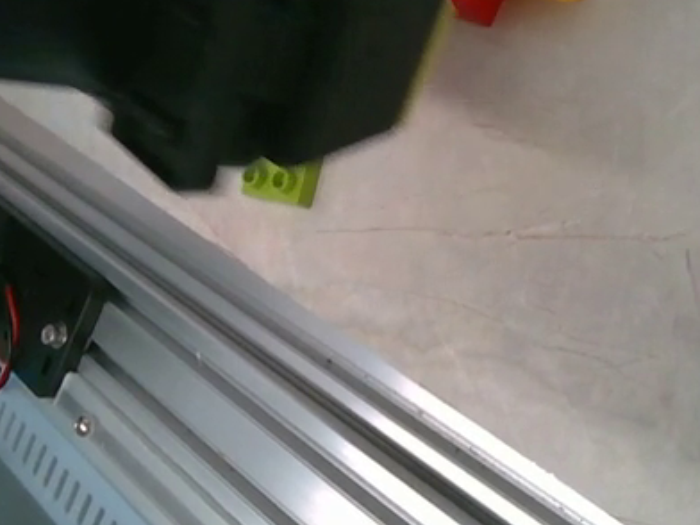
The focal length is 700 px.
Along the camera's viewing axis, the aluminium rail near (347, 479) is 10 inches out.
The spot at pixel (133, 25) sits 6 inches from the camera.
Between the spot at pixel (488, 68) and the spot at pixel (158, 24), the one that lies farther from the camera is the spot at pixel (488, 68).
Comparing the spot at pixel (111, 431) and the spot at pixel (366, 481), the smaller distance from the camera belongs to the spot at pixel (366, 481).
